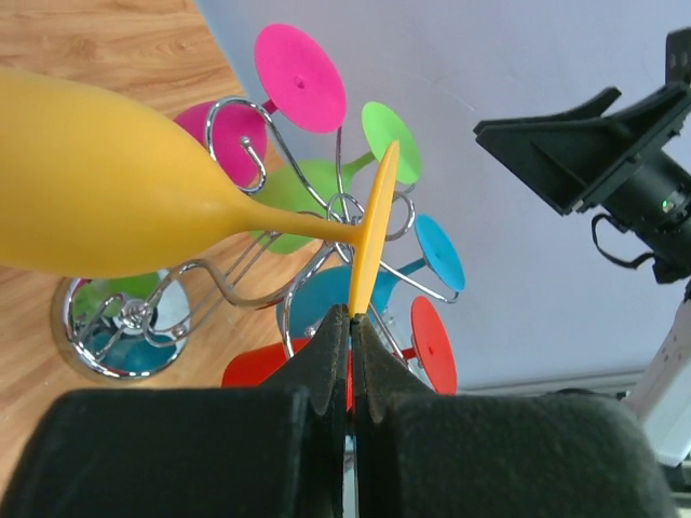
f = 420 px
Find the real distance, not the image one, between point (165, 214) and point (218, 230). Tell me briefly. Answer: The distance separating point (165, 214) and point (218, 230) is roughly 2.0 cm.
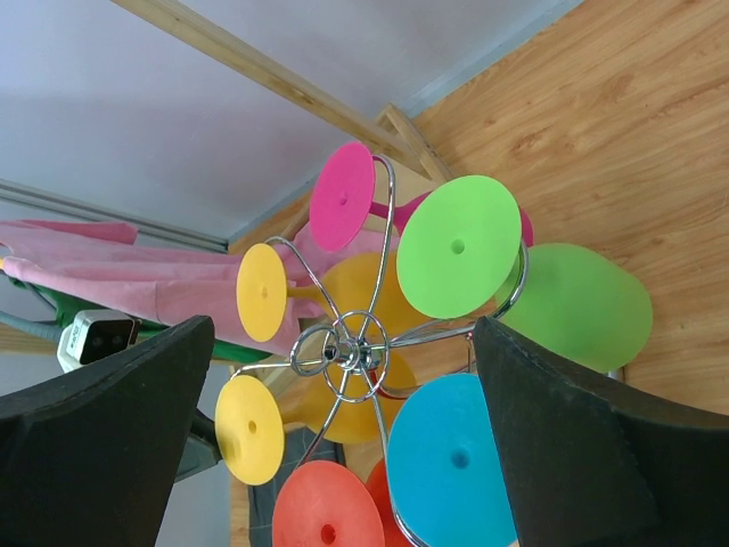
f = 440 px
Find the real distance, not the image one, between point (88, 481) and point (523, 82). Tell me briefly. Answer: The distance separating point (88, 481) and point (523, 82) is roughly 66.0 cm.
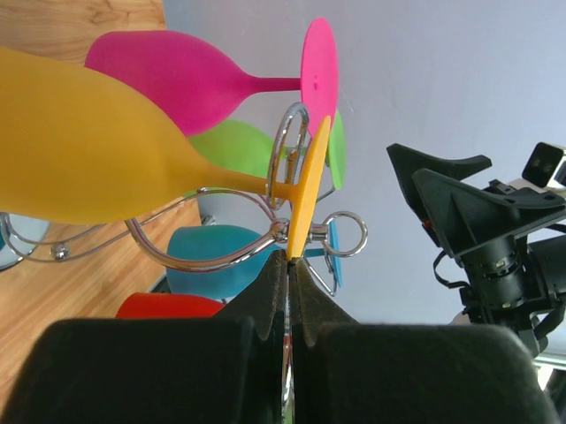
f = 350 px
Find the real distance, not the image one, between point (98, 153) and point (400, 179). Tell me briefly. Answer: The distance separating point (98, 153) and point (400, 179) is roughly 33.2 cm.
